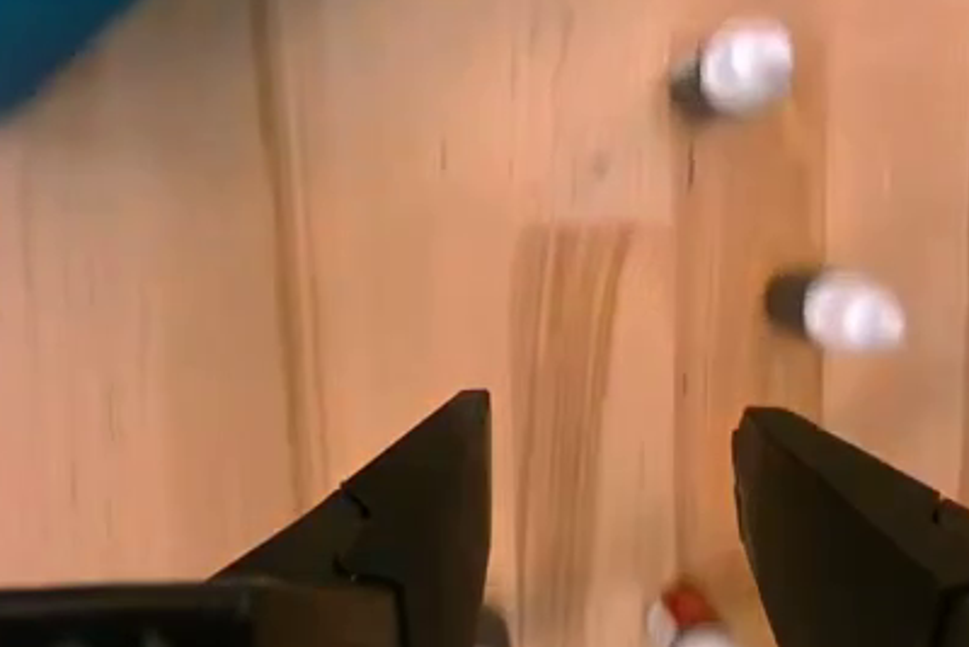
1. Starting at the middle of the photo, does the path to the white cap at (747, 54) head towards or away from the right border?
Towards.
2. If a plan requires the tiny white-topped bottle at (832, 306) to be left of the gripper in the camera view, is that requirement met?
No.
3. Which edge of the tiny white-topped bottle at (832, 306), left or right as the camera sees it, should a person grab to hold it at the end farthest from the gripper?
Right.
